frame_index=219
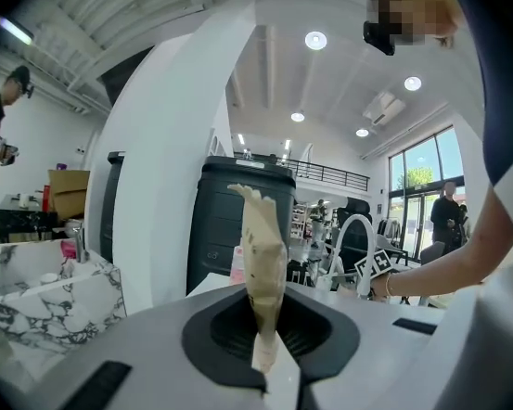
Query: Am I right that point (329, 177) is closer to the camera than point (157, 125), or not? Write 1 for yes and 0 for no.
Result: 0
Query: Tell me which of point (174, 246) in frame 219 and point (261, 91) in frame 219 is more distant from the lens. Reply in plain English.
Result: Point (261, 91) in frame 219 is more distant.
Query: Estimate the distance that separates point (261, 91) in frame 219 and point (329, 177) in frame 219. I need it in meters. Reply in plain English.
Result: Estimated: 4.73 m.
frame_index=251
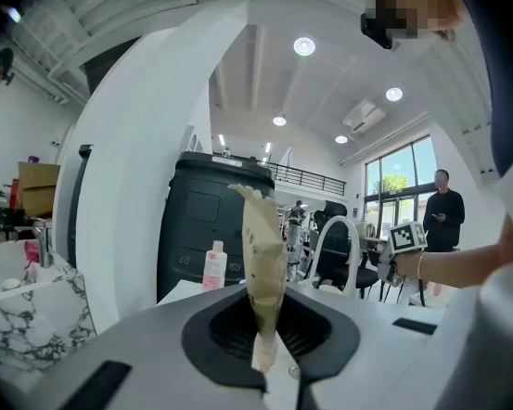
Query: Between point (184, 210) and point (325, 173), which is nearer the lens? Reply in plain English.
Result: Point (184, 210), I think.
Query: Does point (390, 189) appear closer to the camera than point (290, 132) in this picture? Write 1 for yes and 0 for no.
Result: 1
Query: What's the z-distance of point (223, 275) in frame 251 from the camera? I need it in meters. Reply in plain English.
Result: Estimated at 0.40 m.
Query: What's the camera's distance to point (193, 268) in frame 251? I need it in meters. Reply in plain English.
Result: It's roughly 0.56 m from the lens.
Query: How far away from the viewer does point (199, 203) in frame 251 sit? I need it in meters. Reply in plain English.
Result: The camera is 0.60 m from point (199, 203) in frame 251.
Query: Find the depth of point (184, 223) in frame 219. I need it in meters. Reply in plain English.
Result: It's 0.55 m away.
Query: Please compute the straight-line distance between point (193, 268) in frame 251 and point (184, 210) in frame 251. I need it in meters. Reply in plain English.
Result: approx 0.26 m
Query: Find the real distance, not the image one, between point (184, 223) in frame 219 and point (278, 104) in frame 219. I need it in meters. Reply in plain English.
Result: Around 6.49 m, point to point.
